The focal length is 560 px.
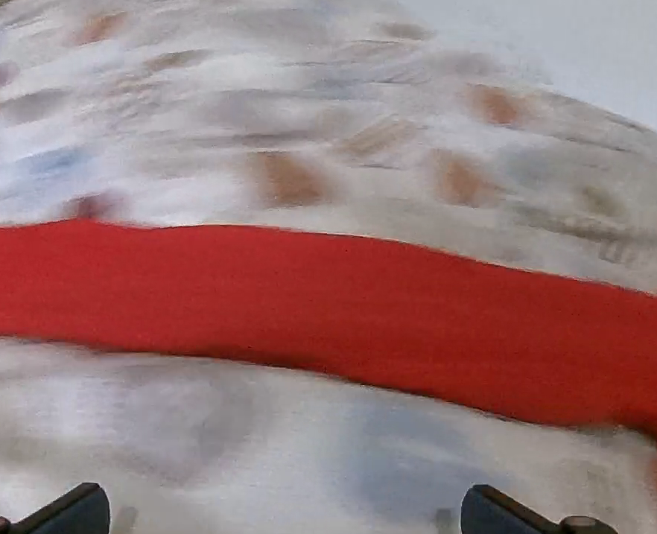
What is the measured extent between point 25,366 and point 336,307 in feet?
0.435

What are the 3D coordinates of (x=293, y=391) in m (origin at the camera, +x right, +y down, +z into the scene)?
(-0.013, 0.047, 0.205)

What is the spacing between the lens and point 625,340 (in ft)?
0.927

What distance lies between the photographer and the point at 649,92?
3.925ft

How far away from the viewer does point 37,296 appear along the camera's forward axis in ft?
0.716

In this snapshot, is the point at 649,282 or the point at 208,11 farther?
the point at 208,11

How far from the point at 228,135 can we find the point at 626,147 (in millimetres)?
434

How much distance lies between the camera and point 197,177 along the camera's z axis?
13.00 inches

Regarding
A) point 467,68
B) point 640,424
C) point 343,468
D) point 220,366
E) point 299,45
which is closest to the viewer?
point 343,468

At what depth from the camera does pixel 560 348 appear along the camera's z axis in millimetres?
260

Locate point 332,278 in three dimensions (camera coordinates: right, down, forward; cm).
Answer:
(0.2, 0.5, 25.5)

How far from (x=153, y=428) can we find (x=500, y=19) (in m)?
1.420

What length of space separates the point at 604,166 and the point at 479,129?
0.505 ft

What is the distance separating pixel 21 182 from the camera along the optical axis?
321 millimetres

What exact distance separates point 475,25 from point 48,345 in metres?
1.409

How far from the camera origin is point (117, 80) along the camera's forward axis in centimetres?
40.4

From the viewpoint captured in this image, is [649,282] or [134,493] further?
[649,282]

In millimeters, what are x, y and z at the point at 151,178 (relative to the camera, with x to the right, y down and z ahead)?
(-107, -57, 326)

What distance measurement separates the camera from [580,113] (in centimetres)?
55.1

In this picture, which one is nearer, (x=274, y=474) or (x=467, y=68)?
(x=274, y=474)

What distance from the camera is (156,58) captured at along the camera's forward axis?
0.418 m

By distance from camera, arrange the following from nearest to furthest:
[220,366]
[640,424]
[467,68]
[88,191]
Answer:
[220,366] → [640,424] → [88,191] → [467,68]

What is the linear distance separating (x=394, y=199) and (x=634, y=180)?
0.318m
